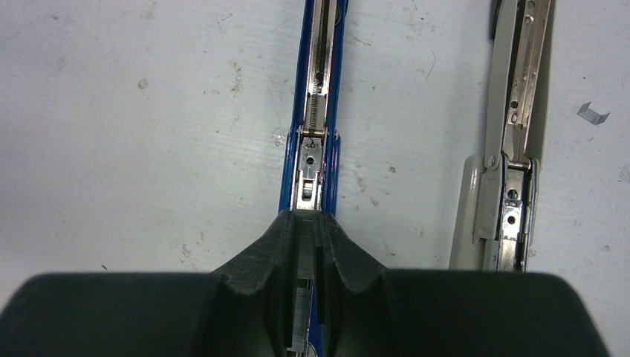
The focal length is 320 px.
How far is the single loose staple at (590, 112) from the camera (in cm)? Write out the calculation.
Physical span: about 1.6 cm
Edge pixels: (581, 107), (604, 121)
Span in pixels = sqrt((604 - 581)^2 + (121 - 107)^2) = 27 px
Depth = focal length * physical span / span in pixels = 320 * 1.6 / 27 = 19.0 cm
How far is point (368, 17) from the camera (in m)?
0.20
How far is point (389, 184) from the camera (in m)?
0.19
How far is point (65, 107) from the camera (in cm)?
20.6
